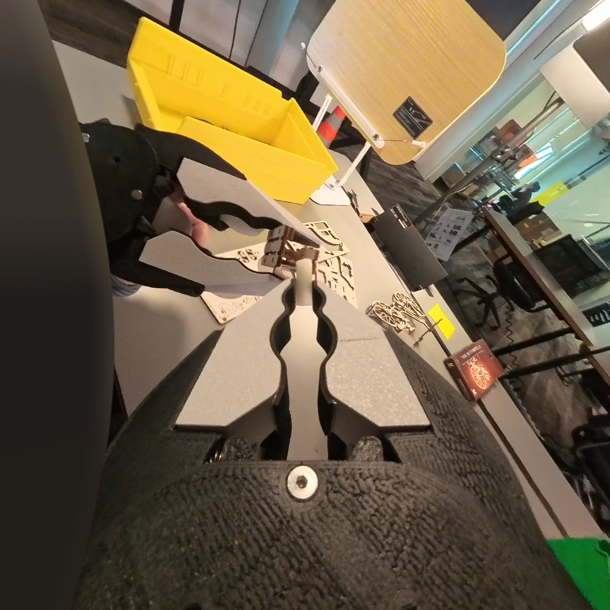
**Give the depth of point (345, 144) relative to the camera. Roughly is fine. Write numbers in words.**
two hundred sixteen centimetres

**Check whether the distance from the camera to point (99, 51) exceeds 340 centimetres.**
no

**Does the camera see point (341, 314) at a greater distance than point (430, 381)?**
yes

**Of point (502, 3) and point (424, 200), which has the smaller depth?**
point (502, 3)

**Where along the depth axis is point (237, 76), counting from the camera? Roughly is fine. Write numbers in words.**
forty-six centimetres

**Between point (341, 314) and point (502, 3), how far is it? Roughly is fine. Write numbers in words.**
two hundred forty centimetres

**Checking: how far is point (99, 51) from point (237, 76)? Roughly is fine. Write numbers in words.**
one hundred eighty-two centimetres

